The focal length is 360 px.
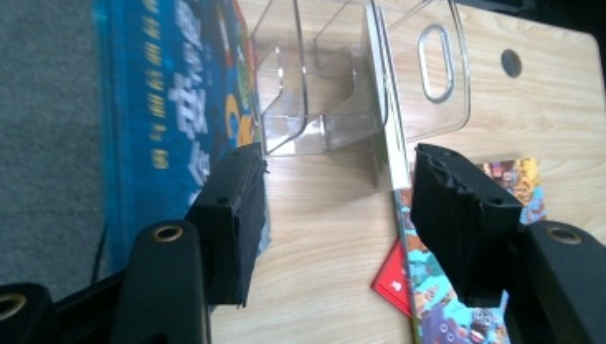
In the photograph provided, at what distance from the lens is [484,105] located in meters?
0.550

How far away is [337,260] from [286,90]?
204 millimetres

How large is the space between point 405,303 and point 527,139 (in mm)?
351

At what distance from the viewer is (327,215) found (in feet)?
1.390

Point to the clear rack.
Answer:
[440, 93]

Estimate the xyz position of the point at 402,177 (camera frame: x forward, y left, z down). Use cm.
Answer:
(32.2, -8.9, 0.5)

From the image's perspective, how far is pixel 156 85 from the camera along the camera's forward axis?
0.413ft

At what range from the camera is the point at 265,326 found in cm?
38.0

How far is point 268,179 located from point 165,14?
270 millimetres

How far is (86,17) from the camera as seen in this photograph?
93.1cm

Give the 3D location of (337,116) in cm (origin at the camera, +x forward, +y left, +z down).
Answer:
(39.8, -3.9, -6.2)

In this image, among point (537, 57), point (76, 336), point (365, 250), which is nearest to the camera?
point (76, 336)

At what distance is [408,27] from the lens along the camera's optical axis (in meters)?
0.409

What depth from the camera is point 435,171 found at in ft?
0.300

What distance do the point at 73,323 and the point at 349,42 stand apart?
460 millimetres

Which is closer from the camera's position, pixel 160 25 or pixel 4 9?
pixel 160 25

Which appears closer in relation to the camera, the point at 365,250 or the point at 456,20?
the point at 456,20

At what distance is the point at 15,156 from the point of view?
2.746 feet

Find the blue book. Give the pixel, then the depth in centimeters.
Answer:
(169, 75), 13.9 centimeters
